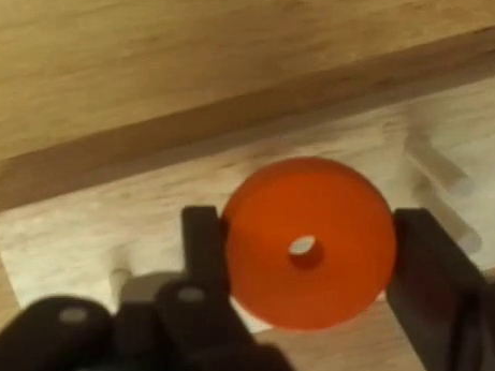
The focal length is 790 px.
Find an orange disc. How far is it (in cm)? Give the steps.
Position in the image: (309, 216)
Endpoints: (305, 157), (315, 329)
Span in pixels = sqrt((315 - 305)^2 + (329 - 157)^2) = 172 px
Physical span: about 3.5 cm
Depth = focal length * physical span / span in pixels = 790 * 3.5 / 172 = 16.1 cm
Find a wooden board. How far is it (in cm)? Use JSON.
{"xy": [95, 229], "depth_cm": 19.9}
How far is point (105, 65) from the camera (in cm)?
19.2
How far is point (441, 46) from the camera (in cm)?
19.8
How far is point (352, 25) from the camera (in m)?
0.194
